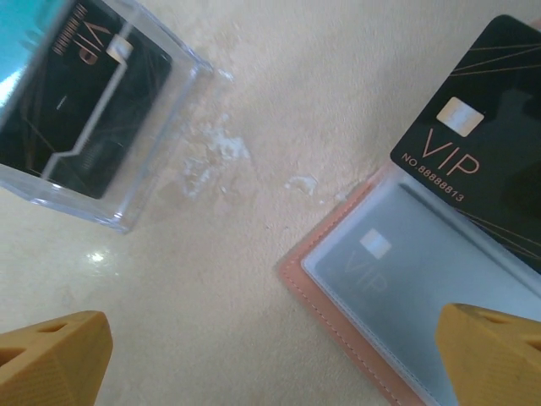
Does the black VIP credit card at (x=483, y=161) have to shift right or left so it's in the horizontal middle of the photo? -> left
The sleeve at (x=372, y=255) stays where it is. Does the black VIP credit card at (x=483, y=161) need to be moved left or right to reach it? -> left
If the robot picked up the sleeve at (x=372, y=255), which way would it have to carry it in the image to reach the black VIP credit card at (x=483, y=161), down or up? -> up
